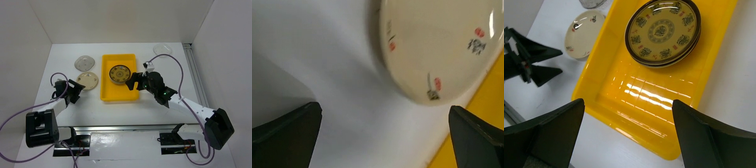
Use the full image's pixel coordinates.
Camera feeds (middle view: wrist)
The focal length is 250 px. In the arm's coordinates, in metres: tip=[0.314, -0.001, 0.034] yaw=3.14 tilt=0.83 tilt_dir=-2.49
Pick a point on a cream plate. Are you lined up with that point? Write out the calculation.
Cream plate: at (449, 10)
Spot straight below the gripper: (356, 93)
Error right in the image ~ 0.089 m
Error up in the image ~ 0.047 m
Image right, in the arm's axes = (cos(yaw), sin(yaw)) = (cos(3.14), sin(3.14)) = (-1.000, 0.002)
Image up, in the arm's axes = (-sin(yaw), cos(yaw)) = (-0.002, -1.000)
Move = error right * image right + error up * image up = 0.089 * (-1.000, 0.002) + 0.047 * (-0.002, -1.000) = (-0.089, -0.047) m
Target = tip + move = (0.314, -0.001) + (-0.089, -0.047) = (0.225, -0.048) m
Length of the move = sqrt((-0.089)**2 + (-0.047)**2) = 0.101 m
Lined up (within 0.02 m)? 0.101 >= 0.02, so no
